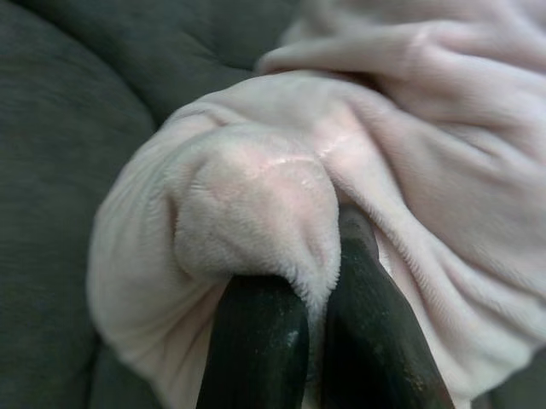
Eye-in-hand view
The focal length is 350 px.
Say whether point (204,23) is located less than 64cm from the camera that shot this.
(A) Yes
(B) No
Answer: (A)
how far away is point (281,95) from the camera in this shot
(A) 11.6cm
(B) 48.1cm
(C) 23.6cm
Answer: (A)
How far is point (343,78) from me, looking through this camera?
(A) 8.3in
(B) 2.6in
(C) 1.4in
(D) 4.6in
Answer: (D)
